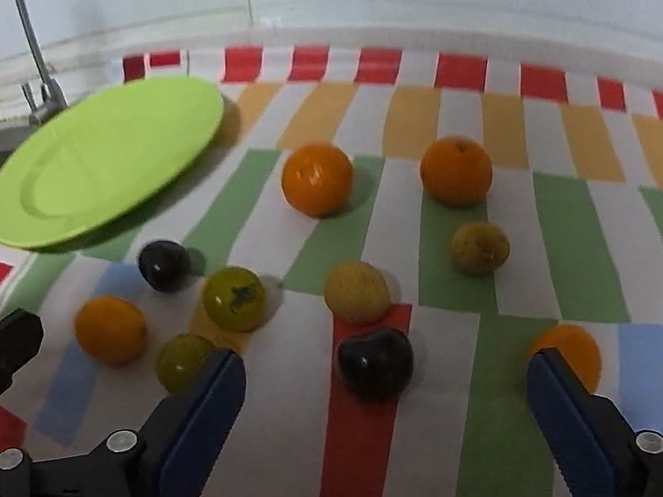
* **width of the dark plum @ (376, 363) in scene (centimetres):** 2.9
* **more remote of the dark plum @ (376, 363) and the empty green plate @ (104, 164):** empty green plate
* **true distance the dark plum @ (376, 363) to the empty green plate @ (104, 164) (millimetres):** 271
